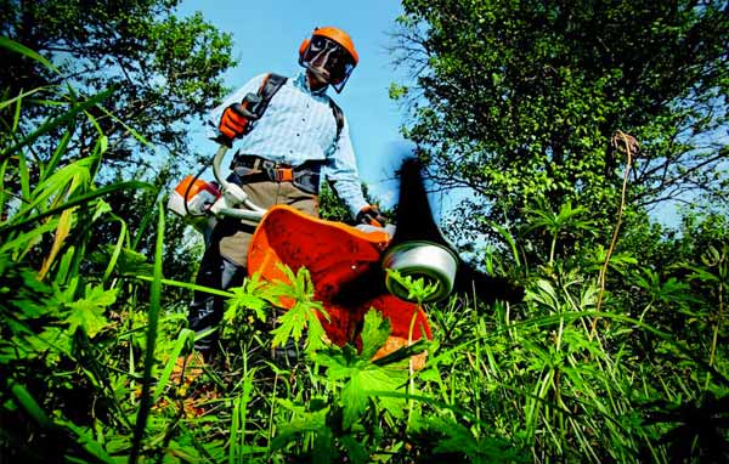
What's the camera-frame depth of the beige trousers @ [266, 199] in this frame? The beige trousers @ [266, 199] are at a depth of 2.38 m.
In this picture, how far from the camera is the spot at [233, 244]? The z-distance from the camera to the spot at [233, 244] is 2.22 m.
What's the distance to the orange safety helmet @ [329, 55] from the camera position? The range from the camera to the orange safety helmet @ [329, 55] is 2.68 m.
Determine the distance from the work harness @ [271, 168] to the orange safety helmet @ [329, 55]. Measured in 3D, the distance from the work harness @ [271, 168] to the orange safety helmet @ [329, 55] is 0.74 m.
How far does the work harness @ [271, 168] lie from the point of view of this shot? From the viewpoint of this photo, the work harness @ [271, 168] is 2.43 m away.
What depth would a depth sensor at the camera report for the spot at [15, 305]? The z-distance from the camera to the spot at [15, 305] is 0.77 m.
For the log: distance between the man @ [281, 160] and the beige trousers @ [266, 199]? The beige trousers @ [266, 199] lie at a distance from the man @ [281, 160] of about 0.23 m.
